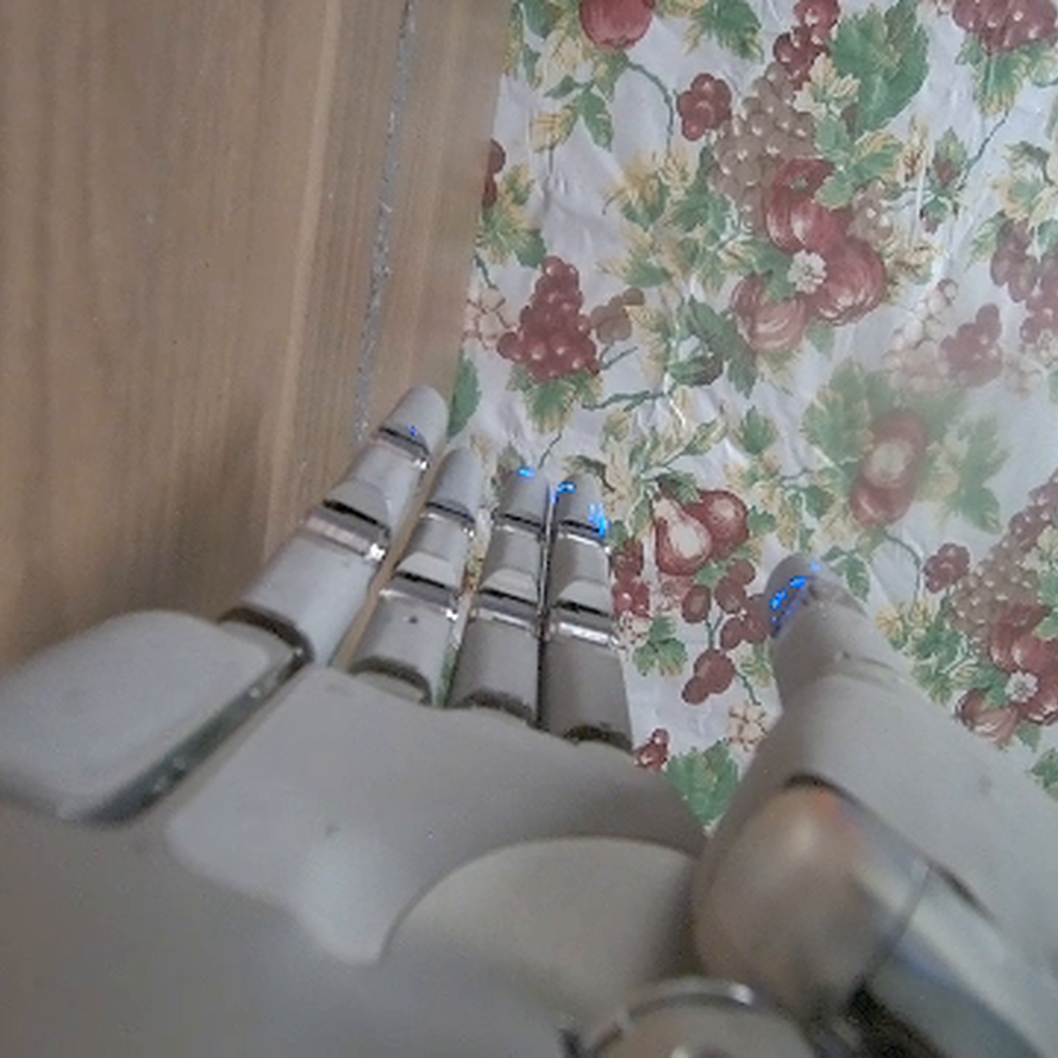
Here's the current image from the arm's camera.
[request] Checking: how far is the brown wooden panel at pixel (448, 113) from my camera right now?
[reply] 35.7 cm.
